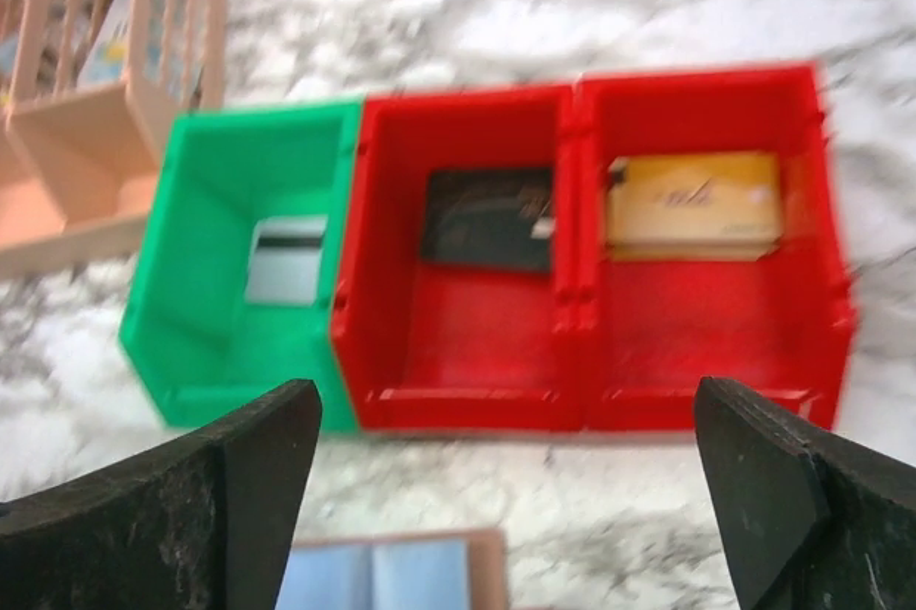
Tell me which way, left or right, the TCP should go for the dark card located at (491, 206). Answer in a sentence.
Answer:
Relative to the end effector, the dark card located at (491, 206) falls on the left.
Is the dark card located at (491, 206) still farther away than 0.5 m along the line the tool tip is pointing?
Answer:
no
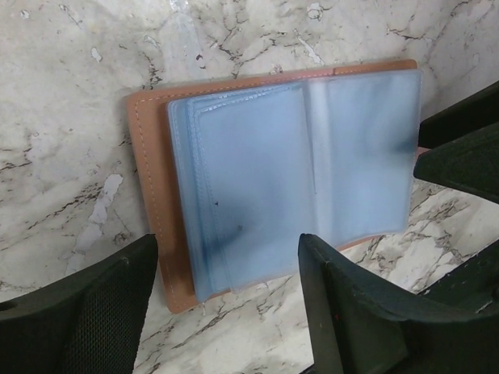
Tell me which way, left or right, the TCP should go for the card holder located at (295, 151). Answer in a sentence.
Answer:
Relative to the end effector, the card holder located at (295, 151) falls on the right.
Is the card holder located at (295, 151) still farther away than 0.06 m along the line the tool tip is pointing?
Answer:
no
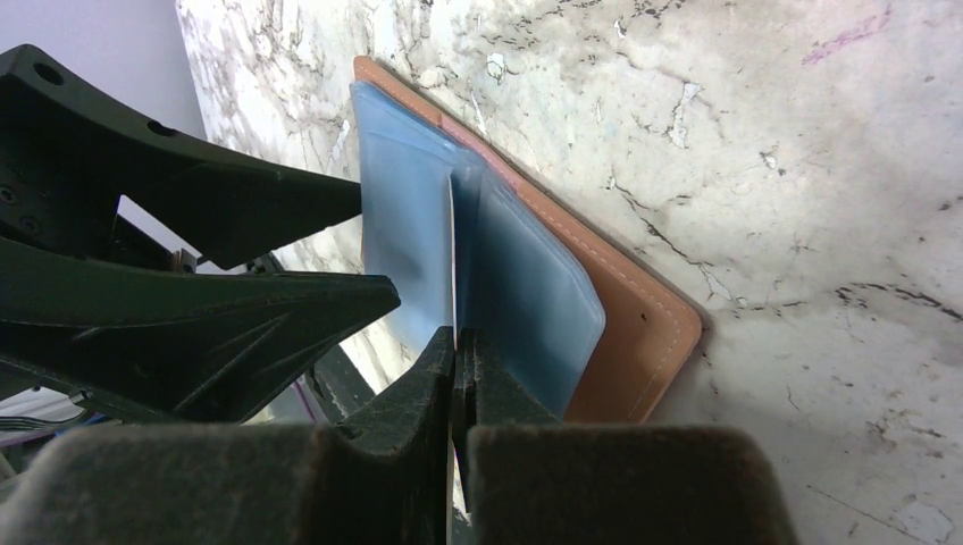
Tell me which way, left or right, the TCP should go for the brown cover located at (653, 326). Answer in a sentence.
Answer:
Relative to the end effector, the brown cover located at (653, 326) falls on the right.
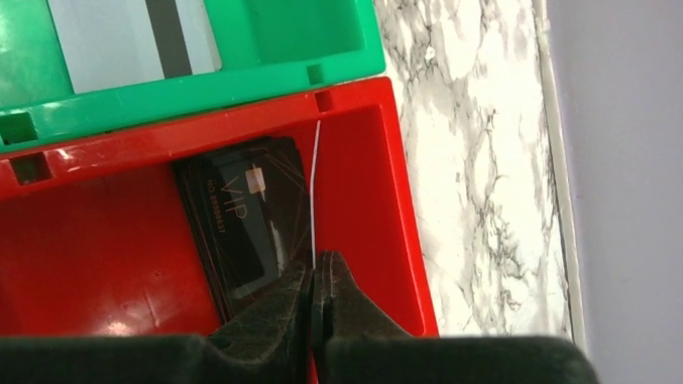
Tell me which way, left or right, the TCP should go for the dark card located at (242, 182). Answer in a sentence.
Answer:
Relative to the end effector, the dark card located at (242, 182) falls on the left.
